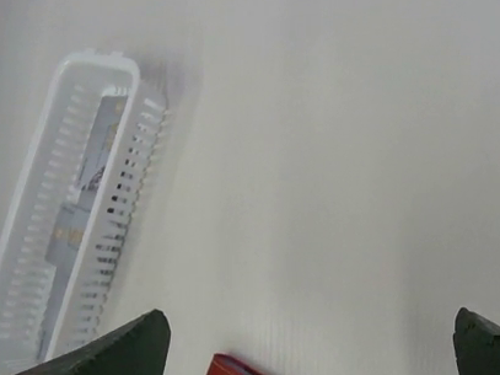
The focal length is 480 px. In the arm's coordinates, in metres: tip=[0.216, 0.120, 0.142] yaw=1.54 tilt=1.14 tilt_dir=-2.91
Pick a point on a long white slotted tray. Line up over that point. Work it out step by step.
Long white slotted tray: at (7, 332)
Where the gripper would land: (427, 335)
Gap right in the image ≈ -0.368 m
Gap up in the image ≈ 0.005 m
Image right, in the arm's axes = (cos(yaw), sin(yaw)) = (cos(1.54), sin(1.54)) = (0.031, 1.000)
Image up, in the arm's axes = (-sin(yaw), cos(yaw)) = (-1.000, 0.031)
Move = gap right × image right + gap up × image up = -0.368 × (0.031, 1.000) + 0.005 × (-1.000, 0.031) = (-0.016, -0.368) m
Target = tip + move = (0.216, 0.120) + (-0.016, -0.368) = (0.200, -0.248) m
Distance to move = √((-0.016)² + (-0.368)²) = 0.368 m
Already lined up (within 0.02 m)? 0.368 ≥ 0.02, so no
